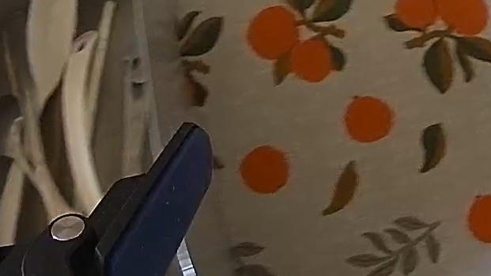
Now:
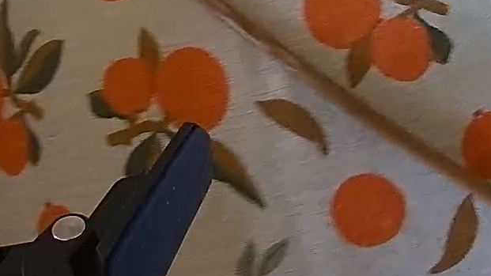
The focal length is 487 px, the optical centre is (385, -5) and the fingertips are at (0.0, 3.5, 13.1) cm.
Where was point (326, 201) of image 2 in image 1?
out of view
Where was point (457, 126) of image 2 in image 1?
out of view
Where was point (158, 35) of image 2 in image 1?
out of view
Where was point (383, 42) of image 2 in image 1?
out of view
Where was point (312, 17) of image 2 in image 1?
out of view
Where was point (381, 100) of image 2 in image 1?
out of view
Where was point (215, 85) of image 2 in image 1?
[478, 6]
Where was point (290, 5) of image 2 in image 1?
out of view
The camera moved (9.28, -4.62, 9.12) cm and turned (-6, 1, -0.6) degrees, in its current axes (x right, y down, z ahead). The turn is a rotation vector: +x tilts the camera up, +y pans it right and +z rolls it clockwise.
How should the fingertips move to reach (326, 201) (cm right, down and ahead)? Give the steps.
In image 1: out of view, so can't triangulate
Estimated depth ≈ 12.9 cm
Right of the camera ≈ -1.7 cm
Down from the camera ≈ 5.8 cm
From the fingertips = (right, down, depth) - fingertips = (-1.7, 5.8, 12.9) - (0.0, 3.5, 13.1) = (-1.7, 2.3, -0.2) cm
If I closed now, would that point be between the fingertips? no
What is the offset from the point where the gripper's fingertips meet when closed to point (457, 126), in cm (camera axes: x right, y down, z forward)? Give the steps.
In image 1: out of view, so can't triangulate
Estimated depth ≈ 14.0 cm
Right of the camera = (x - centre x) × depth / focal length = (457 - 385) × 14.0 / 487 = 2.1 cm
Down from the camera = (y - centre y) × depth / focal length = (126 - (-5)) × 14.0 / 487 = 3.8 cm
From the fingertips = (right, down, depth) - fingertips = (2.1, 3.8, 14.0) - (0.0, 3.5, 13.1) = (2.1, 0.3, 0.9) cm
If I closed now, would that point be between the fingertips? maybe
